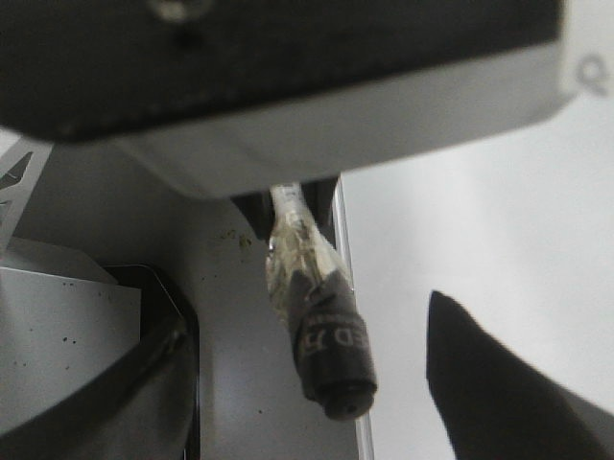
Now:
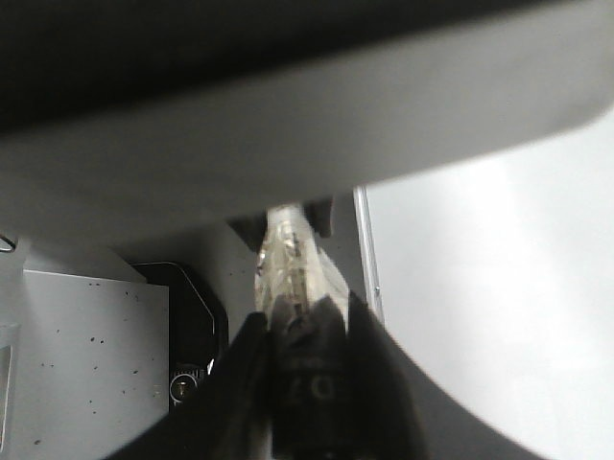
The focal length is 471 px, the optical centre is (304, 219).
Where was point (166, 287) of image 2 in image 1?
[138, 290]
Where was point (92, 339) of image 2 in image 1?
[65, 339]
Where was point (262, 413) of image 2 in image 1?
on the gripper
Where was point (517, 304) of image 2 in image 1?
[477, 308]
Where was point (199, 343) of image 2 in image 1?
hidden
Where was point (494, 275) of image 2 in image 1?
[458, 282]
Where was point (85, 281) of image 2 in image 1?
[59, 280]
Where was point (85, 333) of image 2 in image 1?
[58, 333]
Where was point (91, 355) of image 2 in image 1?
[63, 355]
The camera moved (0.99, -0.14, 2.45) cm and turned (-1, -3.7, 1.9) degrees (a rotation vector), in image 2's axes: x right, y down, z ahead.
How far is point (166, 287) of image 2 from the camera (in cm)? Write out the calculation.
Match in image 1: (138, 290)
Lens distortion: small
Corrected for the turn = (138, 290) rotated by (1, 3.7, -1.9) degrees = (174, 285)
Disparity in x = 174 - 166 = 8 px, too small to triangulate
Estimated depth: about 92.3 cm
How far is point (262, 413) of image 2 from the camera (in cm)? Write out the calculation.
Match in image 1: it moves with the camera, so can't triangulate
Estimated depth: about 7.3 cm
